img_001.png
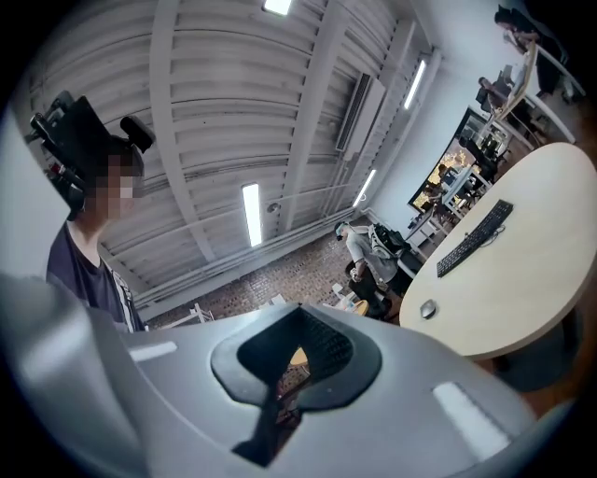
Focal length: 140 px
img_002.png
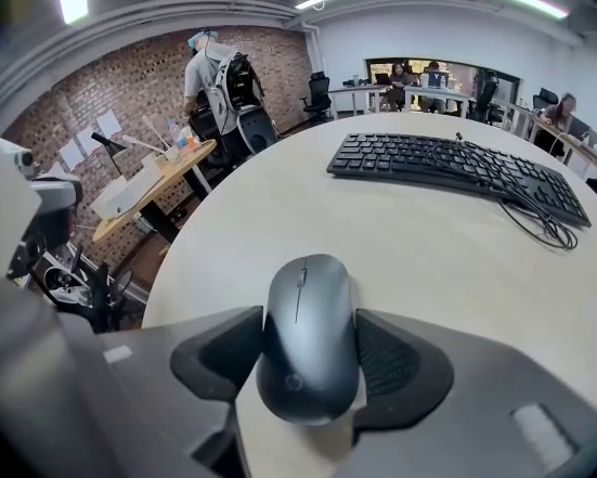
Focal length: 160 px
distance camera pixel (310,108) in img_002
~9.3 ft

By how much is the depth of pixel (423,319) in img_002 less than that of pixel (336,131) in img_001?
7.3 ft

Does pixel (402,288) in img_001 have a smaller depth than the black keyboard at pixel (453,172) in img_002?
no

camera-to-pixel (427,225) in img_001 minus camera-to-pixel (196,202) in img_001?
~6.3 ft

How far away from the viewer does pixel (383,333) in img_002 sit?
~0.2 ft

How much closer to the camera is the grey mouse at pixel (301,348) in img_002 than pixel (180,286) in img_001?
6.2 ft

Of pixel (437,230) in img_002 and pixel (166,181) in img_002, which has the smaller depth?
pixel (437,230) in img_002

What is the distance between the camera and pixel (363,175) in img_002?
~0.6 ft

